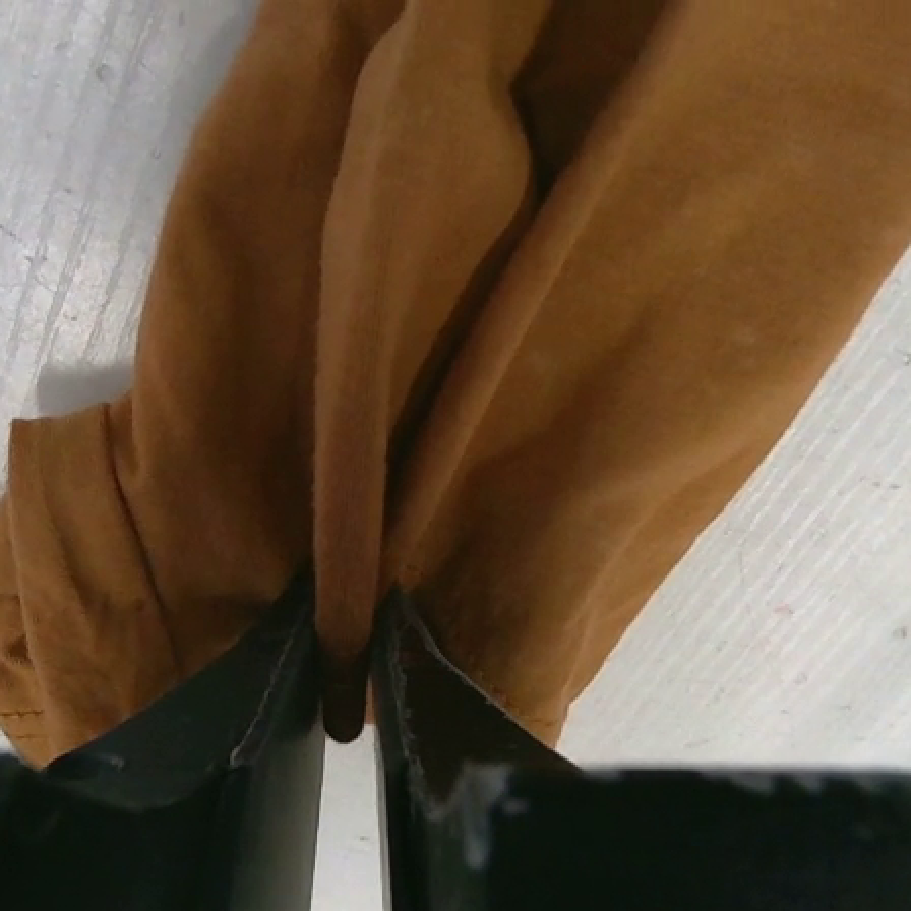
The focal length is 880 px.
left or right from the fingertips to the fabric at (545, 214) = right
TCP to the fabric along tool axis = 0.017 m
